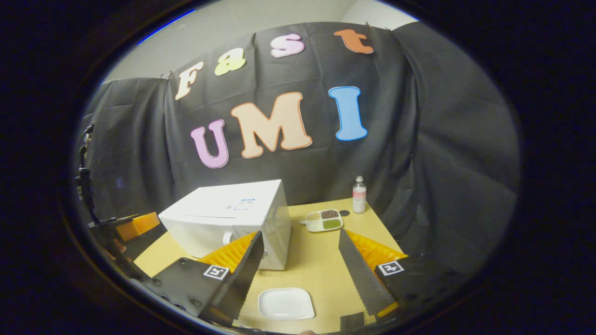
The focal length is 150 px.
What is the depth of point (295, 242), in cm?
52.2
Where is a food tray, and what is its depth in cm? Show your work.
Position in the image: (324, 220)
Edges: (304, 223), (342, 218)
Span in the image = √((342 - 304)² + (223 - 218)²) = 38 px
Physical span ≈ 16.7 cm
Distance = focal length · physical span / span in the image = 150 · 16.7 / 38 = 65.9 cm
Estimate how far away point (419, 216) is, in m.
0.653
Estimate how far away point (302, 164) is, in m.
0.747
